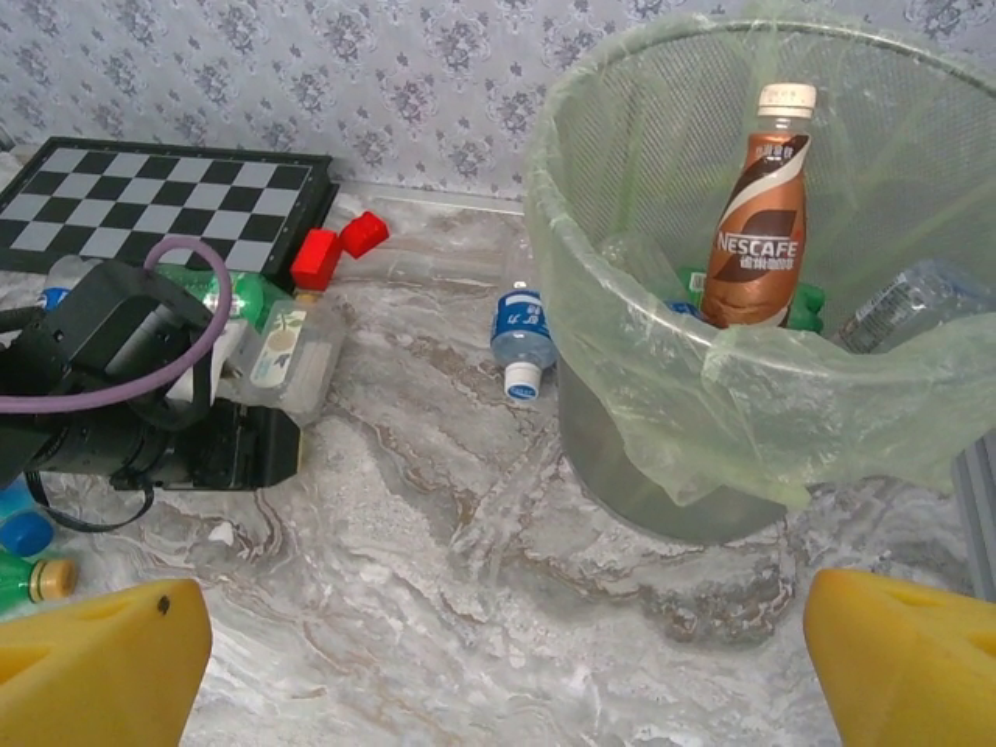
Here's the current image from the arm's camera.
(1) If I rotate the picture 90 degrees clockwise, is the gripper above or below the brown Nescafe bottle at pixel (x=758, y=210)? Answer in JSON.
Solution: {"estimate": "above"}
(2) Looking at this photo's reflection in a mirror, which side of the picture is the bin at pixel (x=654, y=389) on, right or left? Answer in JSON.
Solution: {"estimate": "left"}
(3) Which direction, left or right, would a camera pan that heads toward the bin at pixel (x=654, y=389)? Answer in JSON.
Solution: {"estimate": "right"}
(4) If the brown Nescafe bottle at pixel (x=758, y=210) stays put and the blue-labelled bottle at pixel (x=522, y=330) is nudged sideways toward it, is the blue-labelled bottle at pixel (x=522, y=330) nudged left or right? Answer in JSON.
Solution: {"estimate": "right"}
